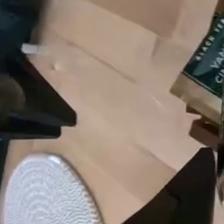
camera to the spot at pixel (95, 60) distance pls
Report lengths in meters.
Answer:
0.334 m
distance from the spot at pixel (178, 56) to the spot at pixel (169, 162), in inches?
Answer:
3.4 in
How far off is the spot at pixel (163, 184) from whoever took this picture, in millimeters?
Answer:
276 mm
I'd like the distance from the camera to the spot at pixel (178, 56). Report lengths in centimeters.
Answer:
25.6 cm
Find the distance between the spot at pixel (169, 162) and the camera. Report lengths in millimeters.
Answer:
270 mm
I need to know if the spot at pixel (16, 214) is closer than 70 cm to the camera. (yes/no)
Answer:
yes
